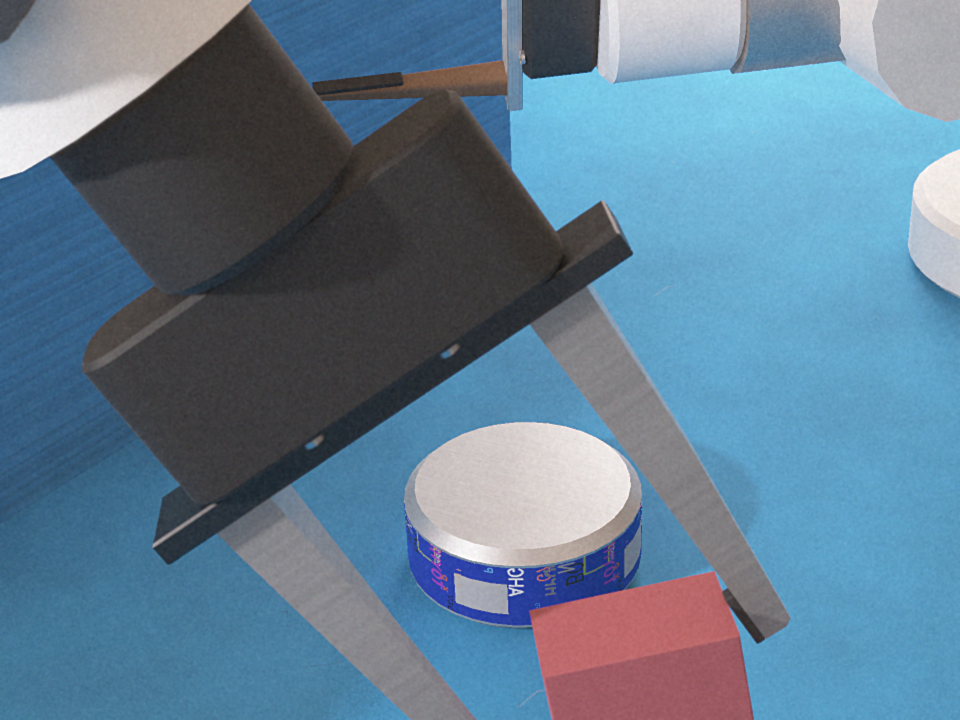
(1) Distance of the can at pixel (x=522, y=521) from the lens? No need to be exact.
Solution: 63 cm
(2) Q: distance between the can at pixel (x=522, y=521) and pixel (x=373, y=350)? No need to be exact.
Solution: 27 cm
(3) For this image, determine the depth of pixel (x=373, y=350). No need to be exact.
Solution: 36 cm
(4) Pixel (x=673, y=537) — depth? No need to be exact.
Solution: 67 cm
